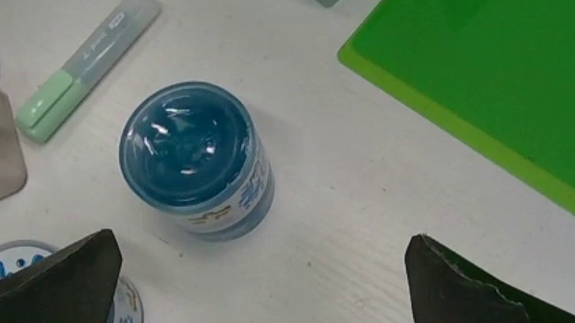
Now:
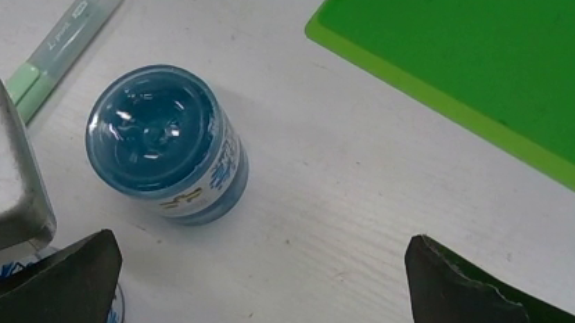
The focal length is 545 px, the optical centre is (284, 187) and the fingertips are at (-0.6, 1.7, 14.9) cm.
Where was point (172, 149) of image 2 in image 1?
[205, 166]
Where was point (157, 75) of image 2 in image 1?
[194, 91]
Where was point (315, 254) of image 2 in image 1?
[336, 278]
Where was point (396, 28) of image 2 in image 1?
[427, 58]
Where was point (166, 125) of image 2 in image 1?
[200, 141]
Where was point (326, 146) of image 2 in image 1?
[353, 171]
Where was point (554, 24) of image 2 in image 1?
out of view
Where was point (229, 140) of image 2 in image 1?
[260, 160]
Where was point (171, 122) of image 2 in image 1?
[205, 139]
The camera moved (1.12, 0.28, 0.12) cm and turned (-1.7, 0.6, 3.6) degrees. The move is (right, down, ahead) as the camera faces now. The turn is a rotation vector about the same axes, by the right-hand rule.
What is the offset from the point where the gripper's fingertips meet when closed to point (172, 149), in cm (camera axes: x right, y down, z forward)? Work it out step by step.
In image 1: (205, 166)
Lens distortion: small
With the camera's turn undone = (205, 166) rotated by (1.7, -0.6, -3.6) degrees = (197, 155)
Disparity in x = 197 - 172 = 25 px
Pixels from centre = 197 - 284 = -87 px
Depth = (focal length · move right - pixels from centre · move ahead) / disparity = (545 · 1.12 - (-87) · 0.12) / 25 = (610.4 - (-10.44)) / 25 = 620.84 / 25 = 24.8 cm
Right of the camera = (x - centre x) · depth / focal length = (172 - 284) · 24.8 / 545 = -5.1 cm
Down from the camera = (y - centre y) · depth / focal length = (149 - 187) · 24.8 / 545 = -1.7 cm
From the fingertips = (right, down, depth) - fingertips = (-5.1, -1.7, 24.8) - (-0.6, 1.7, 14.9) = (-4.5, -3.4, 9.9) cm
Between the fingers? no
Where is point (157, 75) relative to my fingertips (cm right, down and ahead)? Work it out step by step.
In image 1: (194, 91)
Lens distortion: small
With the camera's turn undone = (194, 91) rotated by (1.7, -0.6, -3.6) degrees = (181, 80)
Disparity in x = 181 - 157 = 24 px
Pixels from centre = 181 - 284 = -103 px
Depth = (focal length · move right - pixels from centre · move ahead) / disparity = (545 · 1.12 - (-103) · 0.12) / 24 = (610.4 - (-12.36)) / 24 = 622.76 / 24 = 25.9 cm
Right of the camera = (x - centre x) · depth / focal length = (157 - 284) · 25.9 / 545 = -6.0 cm
Down from the camera = (y - centre y) · depth / focal length = (75 - 187) · 25.9 / 545 = -5.3 cm
From the fingertips = (right, down, depth) - fingertips = (-6.0, -5.3, 25.9) - (-0.6, 1.7, 14.9) = (-5.4, -7.0, 11.0) cm
Between the fingers? no
